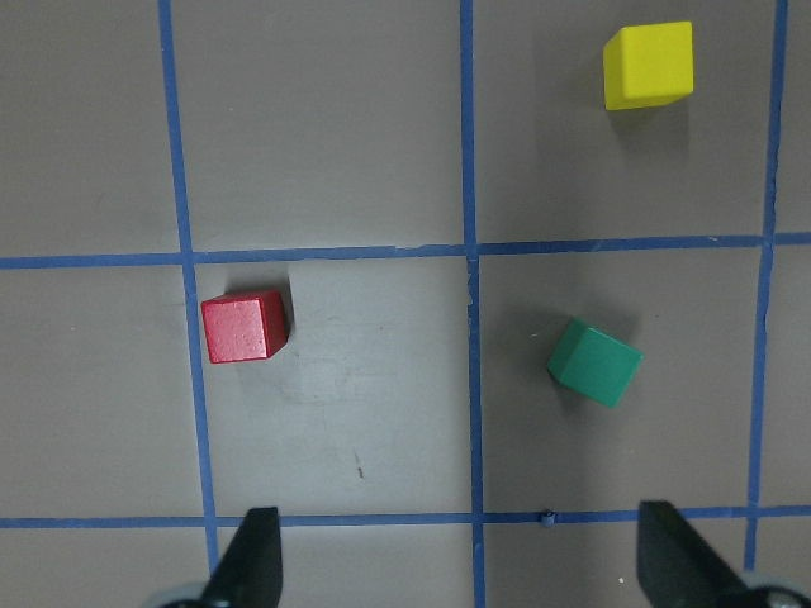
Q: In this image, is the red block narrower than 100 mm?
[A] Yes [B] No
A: A
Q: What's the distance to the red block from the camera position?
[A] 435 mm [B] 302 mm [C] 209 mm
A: A
